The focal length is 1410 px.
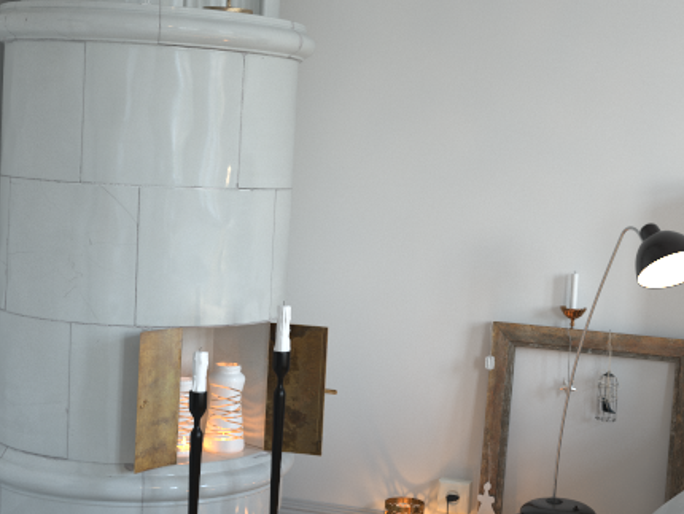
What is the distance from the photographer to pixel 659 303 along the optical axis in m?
3.48

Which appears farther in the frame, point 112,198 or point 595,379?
point 595,379

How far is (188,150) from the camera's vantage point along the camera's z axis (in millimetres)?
3174

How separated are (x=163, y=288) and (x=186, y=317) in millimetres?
86

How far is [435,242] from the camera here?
3687 mm

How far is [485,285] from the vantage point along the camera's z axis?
364 cm

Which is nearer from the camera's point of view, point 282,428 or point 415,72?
point 282,428

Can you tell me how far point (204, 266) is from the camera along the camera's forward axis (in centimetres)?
322

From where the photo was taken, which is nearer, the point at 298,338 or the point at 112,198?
the point at 112,198

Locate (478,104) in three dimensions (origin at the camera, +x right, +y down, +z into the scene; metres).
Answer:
(0.35, -0.39, 3.62)

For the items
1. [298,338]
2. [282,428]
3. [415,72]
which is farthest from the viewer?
[415,72]

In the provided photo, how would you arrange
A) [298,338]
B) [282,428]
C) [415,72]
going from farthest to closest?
1. [415,72]
2. [298,338]
3. [282,428]

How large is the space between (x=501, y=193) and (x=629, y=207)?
0.33 metres

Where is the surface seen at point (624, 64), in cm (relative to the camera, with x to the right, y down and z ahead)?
(70, -48, 348)

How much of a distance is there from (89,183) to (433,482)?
124cm

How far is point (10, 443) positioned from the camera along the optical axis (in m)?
3.32

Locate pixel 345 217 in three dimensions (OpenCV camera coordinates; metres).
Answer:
(0.01, -0.11, 3.77)

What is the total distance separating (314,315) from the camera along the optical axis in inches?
151

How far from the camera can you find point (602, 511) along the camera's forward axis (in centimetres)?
357

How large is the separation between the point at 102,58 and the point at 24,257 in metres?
0.50

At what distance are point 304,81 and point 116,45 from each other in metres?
0.77

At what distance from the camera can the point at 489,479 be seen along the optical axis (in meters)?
3.60

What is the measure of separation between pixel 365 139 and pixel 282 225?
0.45 metres
